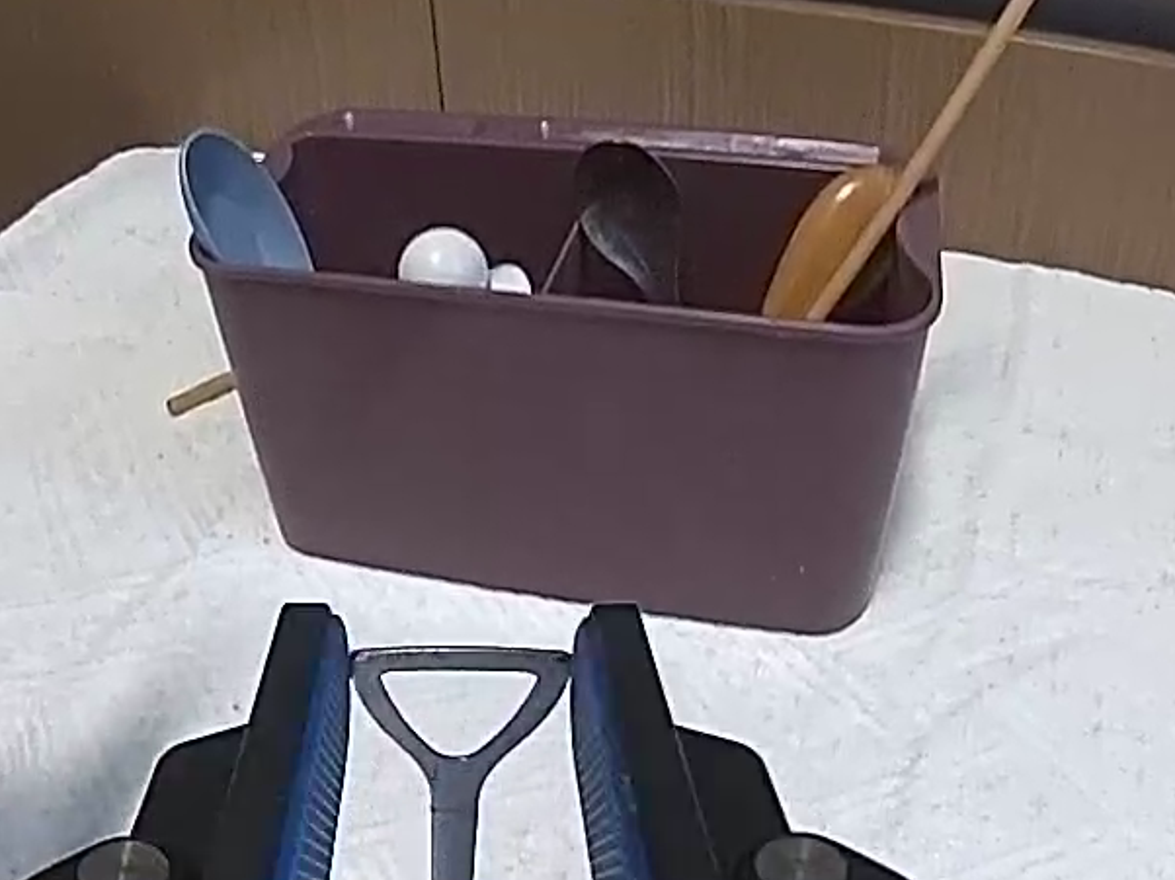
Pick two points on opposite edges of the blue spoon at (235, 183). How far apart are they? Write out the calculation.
Real span ≈ 3.7 cm
Endpoints: (223, 135), (257, 270)
Span in pixels = √((257 − 223)² + (270 − 135)²) = 139 px
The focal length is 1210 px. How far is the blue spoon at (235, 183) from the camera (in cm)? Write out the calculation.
Distance = focal length × real span ÷ span in pixels = 1210 × 3.7 ÷ 139 = 32.2 cm
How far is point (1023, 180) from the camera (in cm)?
43.9
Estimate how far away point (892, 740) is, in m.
0.280
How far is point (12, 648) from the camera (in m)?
0.335
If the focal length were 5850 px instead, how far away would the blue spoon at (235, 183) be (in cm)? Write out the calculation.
Distance = focal length × real span ÷ span in pixels = 5850 × 3.7 ÷ 139 = 155.7 cm
